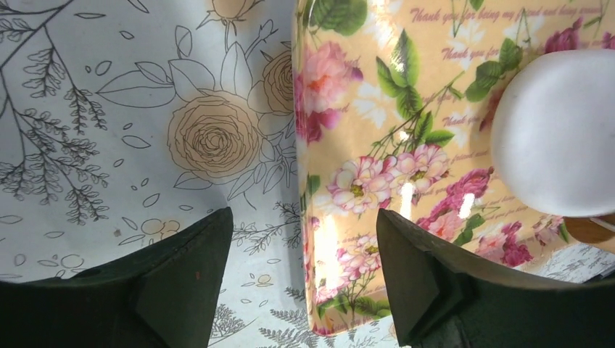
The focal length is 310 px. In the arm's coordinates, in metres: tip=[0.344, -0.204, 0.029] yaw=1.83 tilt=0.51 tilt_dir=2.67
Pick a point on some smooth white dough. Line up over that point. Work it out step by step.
Smooth white dough: pixel (554, 121)
Going straight down, the gripper lands at: (298, 207)
Error right in the image ~ 0.133 m
Error up in the image ~ 0.037 m
Image right, in the arm's axes = (cos(yaw), sin(yaw)) = (cos(1.83), sin(1.83)) = (-0.256, 0.967)
Image up, in the arm's axes = (-sin(yaw), cos(yaw)) = (-0.967, -0.256)
Move = error right * image right + error up * image up = 0.133 * (-0.256, 0.967) + 0.037 * (-0.967, -0.256) = (-0.070, 0.119) m
Target = tip + move = (0.344, -0.204) + (-0.070, 0.119) = (0.274, -0.085) m
Length of the move = sqrt((-0.070)**2 + 0.119**2) = 0.138 m
Lined up to begin with (within 0.02 m)? 0.138 >= 0.02, so no
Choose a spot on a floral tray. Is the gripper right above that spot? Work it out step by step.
Floral tray: pixel (406, 65)
Going straight down, the gripper lands at: (298, 207)
Error right in the image ~ 0.056 m
Error up in the image ~ 0.065 m
Image right, in the arm's axes = (cos(yaw), sin(yaw)) = (cos(1.83), sin(1.83)) = (-0.256, 0.967)
Image up, in the arm's axes = (-sin(yaw), cos(yaw)) = (-0.967, -0.256)
Move = error right * image right + error up * image up = 0.056 * (-0.256, 0.967) + 0.065 * (-0.967, -0.256) = (-0.077, 0.038) m
Target = tip + move = (0.344, -0.204) + (-0.077, 0.038) = (0.267, -0.166) m
Length of the move = sqrt((-0.077)**2 + 0.038**2) = 0.086 m
Lined up (within 0.02 m)? 0.086 >= 0.02, so no
